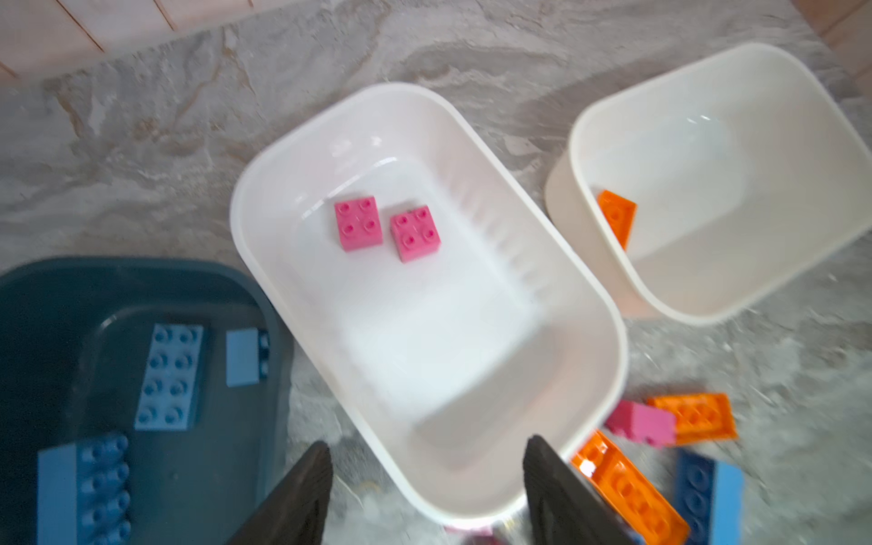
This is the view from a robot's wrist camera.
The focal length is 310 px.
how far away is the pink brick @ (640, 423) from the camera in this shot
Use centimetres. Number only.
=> 21.3
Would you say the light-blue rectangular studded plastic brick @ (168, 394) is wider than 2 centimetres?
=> Yes.
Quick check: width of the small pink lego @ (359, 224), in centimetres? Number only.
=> 3.1
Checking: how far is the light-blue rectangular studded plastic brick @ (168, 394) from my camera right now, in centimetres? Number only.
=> 20.3
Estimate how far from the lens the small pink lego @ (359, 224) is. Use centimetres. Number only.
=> 23.1
